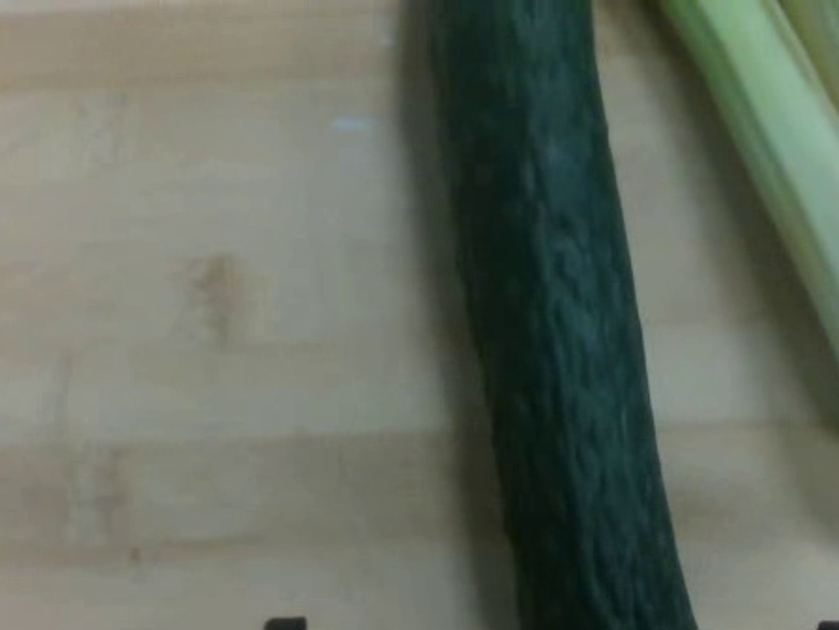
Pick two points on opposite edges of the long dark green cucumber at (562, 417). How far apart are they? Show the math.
Real size ≈ 3.3 cm
Opposite edges: (493, 431), (649, 400)
Apparent size = √((649 - 493)² + (431 - 400)²) = 159 px
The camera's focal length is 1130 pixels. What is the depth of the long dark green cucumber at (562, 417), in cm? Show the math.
Depth = focal length × real size / apparent size = 1130 × 3.3 / 159 = 23.5 cm
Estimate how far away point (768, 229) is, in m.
0.277
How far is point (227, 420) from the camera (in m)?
0.275
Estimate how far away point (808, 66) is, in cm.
26.0
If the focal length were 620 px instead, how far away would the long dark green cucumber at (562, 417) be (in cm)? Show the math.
Depth = focal length × real size / apparent size = 620 × 3.3 / 159 = 12.9 cm
